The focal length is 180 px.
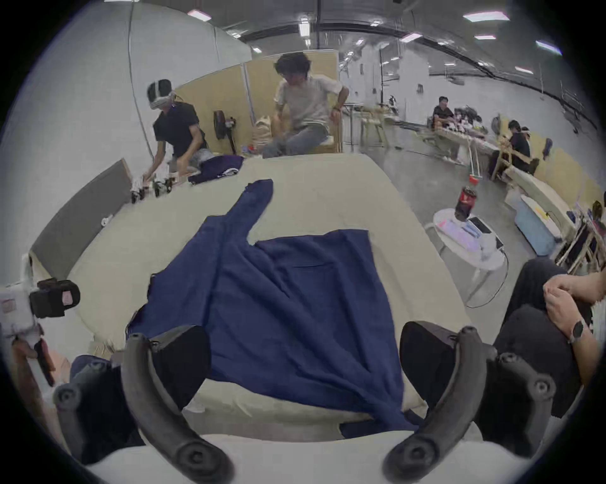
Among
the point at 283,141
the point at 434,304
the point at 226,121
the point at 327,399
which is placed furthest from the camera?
the point at 226,121

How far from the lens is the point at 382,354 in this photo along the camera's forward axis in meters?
0.233

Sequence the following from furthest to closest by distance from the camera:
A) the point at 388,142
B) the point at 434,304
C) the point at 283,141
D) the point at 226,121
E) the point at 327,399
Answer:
the point at 388,142
the point at 226,121
the point at 283,141
the point at 434,304
the point at 327,399

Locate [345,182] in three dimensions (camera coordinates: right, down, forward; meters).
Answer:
(0.172, -0.244, 0.690)

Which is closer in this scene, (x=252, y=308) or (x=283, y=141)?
(x=252, y=308)

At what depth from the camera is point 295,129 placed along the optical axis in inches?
54.47

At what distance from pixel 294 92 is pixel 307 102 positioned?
0.154m

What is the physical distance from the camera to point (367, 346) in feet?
0.795

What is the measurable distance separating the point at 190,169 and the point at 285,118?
3.191 feet

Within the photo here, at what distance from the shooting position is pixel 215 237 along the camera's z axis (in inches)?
18.60

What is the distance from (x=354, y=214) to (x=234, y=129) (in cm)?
196.2

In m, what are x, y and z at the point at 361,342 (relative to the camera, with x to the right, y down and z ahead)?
(0.093, 0.160, 0.250)

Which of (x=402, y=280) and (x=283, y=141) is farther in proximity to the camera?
(x=283, y=141)

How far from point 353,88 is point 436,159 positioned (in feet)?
18.097

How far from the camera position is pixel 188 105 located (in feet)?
3.182

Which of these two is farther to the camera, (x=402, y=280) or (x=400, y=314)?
(x=402, y=280)

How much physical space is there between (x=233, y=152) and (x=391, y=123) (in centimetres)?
636.3

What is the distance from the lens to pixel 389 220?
491 mm

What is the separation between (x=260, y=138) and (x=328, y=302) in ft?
6.197

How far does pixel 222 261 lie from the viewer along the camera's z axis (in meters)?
0.406

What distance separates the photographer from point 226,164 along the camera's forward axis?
36.83 inches

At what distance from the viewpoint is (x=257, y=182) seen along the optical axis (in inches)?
26.98

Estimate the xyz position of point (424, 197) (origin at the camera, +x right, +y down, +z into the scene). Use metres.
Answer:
(1.155, -0.424, 1.424)
